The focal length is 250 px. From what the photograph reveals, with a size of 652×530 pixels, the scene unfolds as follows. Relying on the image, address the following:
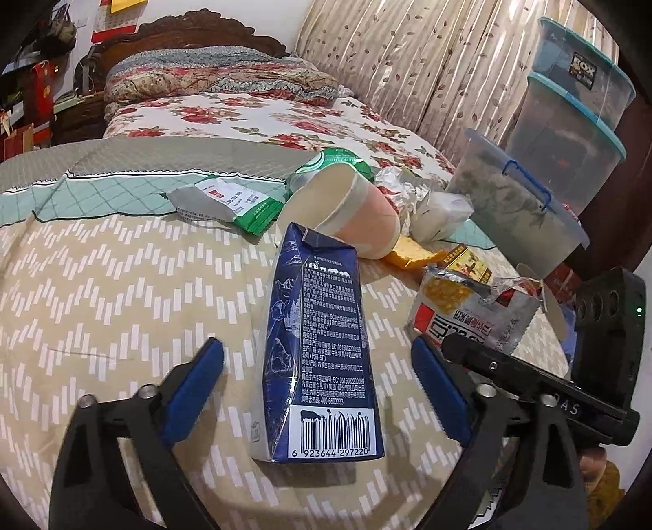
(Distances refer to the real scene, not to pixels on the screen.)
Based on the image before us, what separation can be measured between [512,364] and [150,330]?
0.21m

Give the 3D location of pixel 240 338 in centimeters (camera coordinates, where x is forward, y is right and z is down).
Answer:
(13.7, -4.6, 3.8)

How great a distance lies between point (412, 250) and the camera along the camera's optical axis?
243 mm

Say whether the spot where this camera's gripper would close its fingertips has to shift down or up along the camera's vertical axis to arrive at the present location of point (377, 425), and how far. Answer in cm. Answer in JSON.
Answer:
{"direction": "down", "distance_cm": 2.2}

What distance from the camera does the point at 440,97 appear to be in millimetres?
1013

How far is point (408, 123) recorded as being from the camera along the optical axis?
1.24 meters

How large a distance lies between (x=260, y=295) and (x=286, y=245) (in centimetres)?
4.8

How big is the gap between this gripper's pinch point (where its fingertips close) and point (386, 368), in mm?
59

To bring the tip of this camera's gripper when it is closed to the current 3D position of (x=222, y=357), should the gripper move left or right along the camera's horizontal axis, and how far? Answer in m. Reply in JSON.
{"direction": "left", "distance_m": 0.047}

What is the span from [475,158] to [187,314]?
2.415 feet

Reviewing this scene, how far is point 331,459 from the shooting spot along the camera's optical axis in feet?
0.22

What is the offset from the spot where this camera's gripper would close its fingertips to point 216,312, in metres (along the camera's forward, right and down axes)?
(0.012, -0.063, -0.011)

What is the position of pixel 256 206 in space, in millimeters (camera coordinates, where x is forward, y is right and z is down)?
(215, -58, -61)

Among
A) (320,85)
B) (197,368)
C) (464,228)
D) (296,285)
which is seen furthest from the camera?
(320,85)

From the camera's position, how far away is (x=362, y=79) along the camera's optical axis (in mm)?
1310

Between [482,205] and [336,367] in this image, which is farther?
[482,205]

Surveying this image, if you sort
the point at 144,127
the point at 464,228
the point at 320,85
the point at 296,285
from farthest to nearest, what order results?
the point at 320,85, the point at 144,127, the point at 464,228, the point at 296,285

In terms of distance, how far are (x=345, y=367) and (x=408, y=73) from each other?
167.4 cm

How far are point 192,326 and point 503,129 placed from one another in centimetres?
139.3

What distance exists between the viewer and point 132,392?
9.0cm

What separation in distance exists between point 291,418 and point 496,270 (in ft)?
1.36

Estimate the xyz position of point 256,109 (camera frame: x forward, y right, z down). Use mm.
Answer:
(830, -257, -667)

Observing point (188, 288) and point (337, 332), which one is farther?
point (188, 288)

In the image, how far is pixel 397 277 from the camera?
0.743 feet

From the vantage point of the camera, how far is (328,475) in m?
0.10

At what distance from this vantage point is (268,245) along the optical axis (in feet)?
0.65

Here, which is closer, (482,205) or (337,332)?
(337,332)
